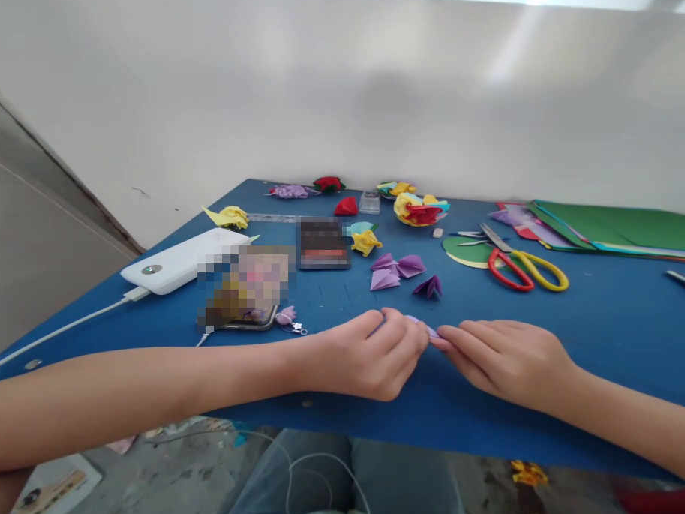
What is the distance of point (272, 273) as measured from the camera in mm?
320

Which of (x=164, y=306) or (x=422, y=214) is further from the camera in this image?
(x=422, y=214)

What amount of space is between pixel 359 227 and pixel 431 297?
0.604 ft

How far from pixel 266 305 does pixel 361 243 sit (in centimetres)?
18.3

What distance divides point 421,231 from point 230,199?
41.6 cm

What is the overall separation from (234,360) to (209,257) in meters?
0.193

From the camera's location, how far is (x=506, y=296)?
32.6 centimetres

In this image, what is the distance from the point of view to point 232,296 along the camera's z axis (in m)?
0.276

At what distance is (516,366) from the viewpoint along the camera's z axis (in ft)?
0.549

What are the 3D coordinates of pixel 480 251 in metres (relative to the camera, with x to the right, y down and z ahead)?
(0.234, -0.013, 0.405)

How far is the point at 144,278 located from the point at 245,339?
0.518ft

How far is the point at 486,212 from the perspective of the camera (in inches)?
21.43

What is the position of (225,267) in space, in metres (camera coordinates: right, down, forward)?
(-0.157, 0.018, 0.317)

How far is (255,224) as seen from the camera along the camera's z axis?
17.24 inches

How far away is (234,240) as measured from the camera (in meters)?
0.344

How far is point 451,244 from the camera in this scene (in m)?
0.421

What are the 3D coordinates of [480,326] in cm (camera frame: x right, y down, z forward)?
(11.7, 7.8, 20.2)

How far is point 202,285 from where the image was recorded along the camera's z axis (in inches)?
11.26

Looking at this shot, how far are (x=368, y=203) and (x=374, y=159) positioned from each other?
187 mm
